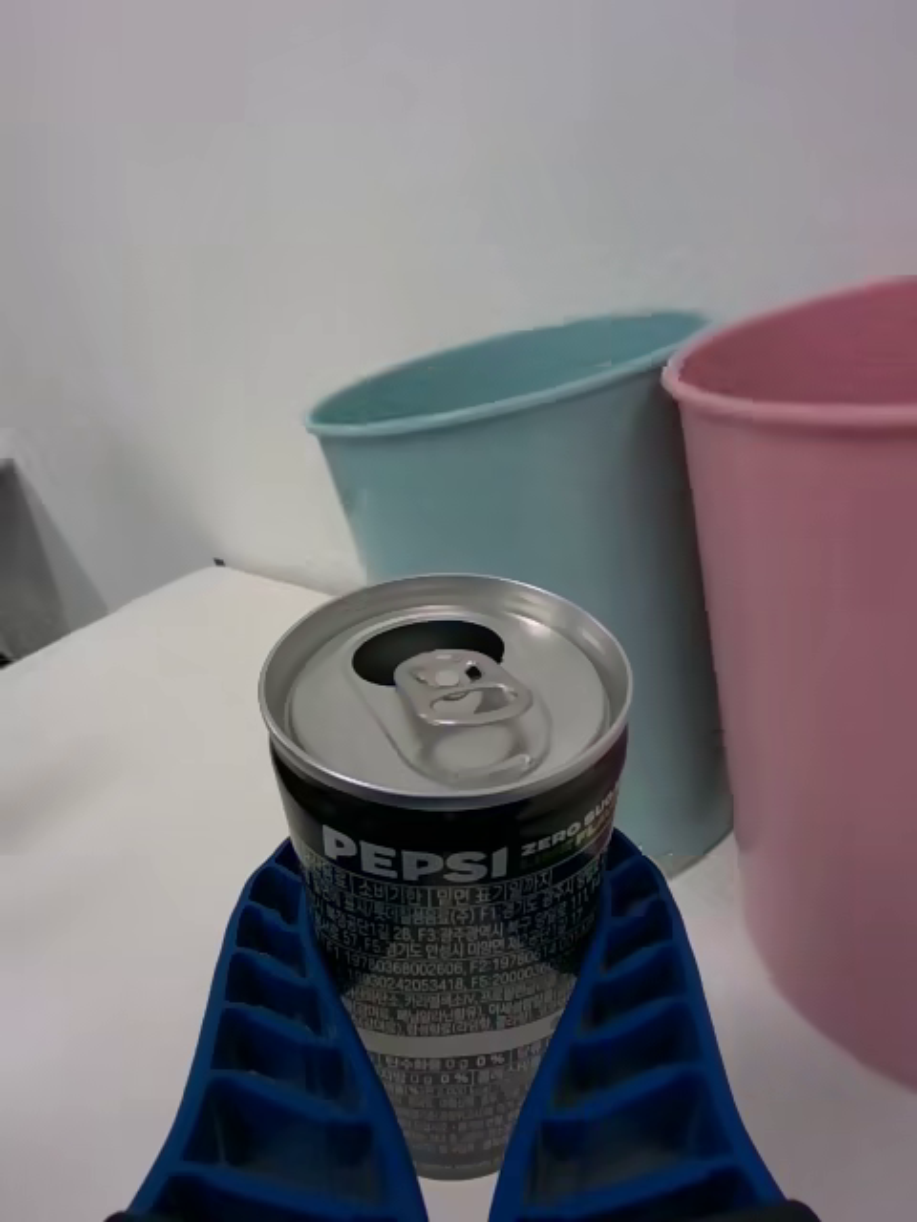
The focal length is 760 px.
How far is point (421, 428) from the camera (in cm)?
23.2
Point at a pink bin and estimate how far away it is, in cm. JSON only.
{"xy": [803, 455], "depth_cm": 15.5}
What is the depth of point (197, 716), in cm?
56.9
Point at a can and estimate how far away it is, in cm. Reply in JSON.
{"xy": [447, 850], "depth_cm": 9.4}
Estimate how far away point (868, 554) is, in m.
0.156
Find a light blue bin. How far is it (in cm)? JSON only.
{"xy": [574, 461], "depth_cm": 23.5}
